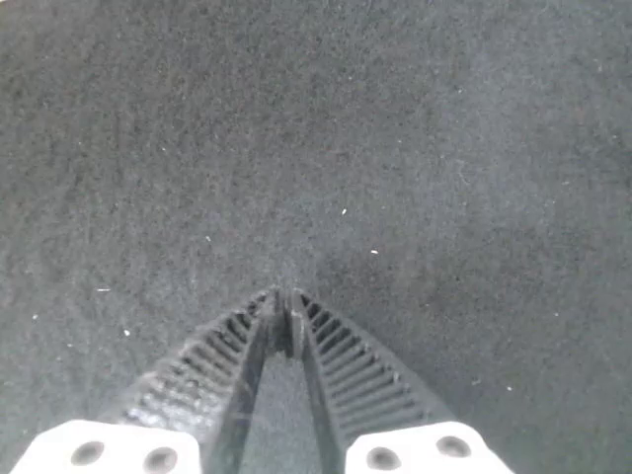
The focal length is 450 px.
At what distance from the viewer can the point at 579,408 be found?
0.481 feet

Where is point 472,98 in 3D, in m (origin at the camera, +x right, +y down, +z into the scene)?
(0.056, -0.045, 0.155)

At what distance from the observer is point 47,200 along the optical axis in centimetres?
15.4

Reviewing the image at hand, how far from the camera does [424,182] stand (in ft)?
0.501

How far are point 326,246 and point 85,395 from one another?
0.092 metres

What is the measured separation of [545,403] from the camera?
147mm

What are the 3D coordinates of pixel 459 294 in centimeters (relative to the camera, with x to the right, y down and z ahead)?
(5.0, 2.2, 15.0)

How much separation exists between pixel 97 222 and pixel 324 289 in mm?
80

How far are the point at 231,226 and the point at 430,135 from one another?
0.244ft

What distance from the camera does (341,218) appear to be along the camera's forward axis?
151 mm

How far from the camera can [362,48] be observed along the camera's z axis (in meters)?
0.157

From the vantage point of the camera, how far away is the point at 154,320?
0.147m

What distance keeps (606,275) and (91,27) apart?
0.196m

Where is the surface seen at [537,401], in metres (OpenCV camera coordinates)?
(0.074, 0.056, 0.147)

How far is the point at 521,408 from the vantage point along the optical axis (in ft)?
0.481

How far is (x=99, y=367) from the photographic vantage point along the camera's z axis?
0.146m

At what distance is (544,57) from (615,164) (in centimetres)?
4.4

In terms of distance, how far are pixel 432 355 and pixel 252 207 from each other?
77 mm
